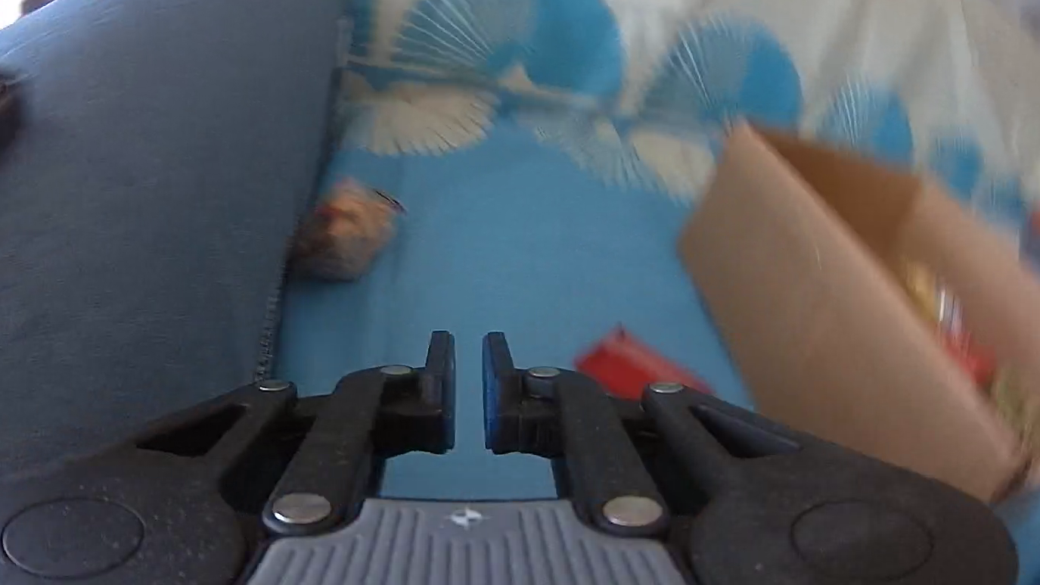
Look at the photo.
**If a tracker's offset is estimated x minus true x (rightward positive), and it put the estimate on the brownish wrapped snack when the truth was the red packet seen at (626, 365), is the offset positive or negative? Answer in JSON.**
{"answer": "negative"}

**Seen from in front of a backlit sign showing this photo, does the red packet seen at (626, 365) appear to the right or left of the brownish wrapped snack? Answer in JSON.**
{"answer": "right"}

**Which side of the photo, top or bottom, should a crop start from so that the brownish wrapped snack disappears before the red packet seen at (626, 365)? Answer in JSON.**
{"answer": "top"}

